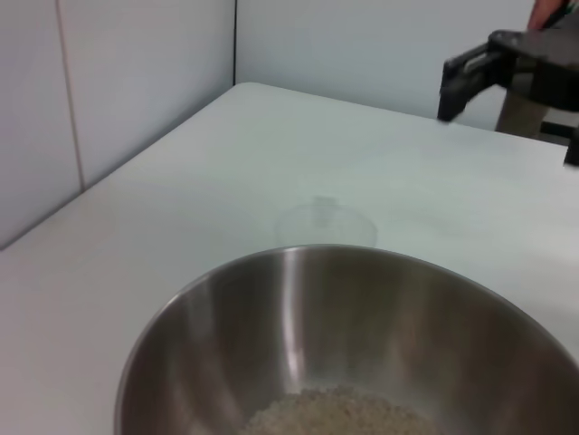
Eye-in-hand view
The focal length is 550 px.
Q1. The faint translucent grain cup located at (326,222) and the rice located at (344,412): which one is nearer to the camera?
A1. The rice

